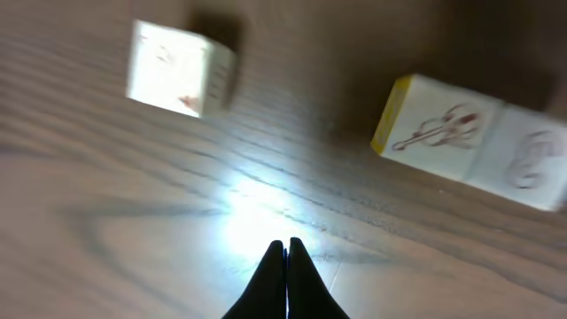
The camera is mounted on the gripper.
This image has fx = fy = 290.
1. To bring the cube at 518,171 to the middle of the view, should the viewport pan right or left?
right
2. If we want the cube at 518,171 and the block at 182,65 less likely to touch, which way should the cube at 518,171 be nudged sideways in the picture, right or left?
right
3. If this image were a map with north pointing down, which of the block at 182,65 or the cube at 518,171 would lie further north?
the cube
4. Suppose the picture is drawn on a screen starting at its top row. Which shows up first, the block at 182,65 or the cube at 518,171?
the block
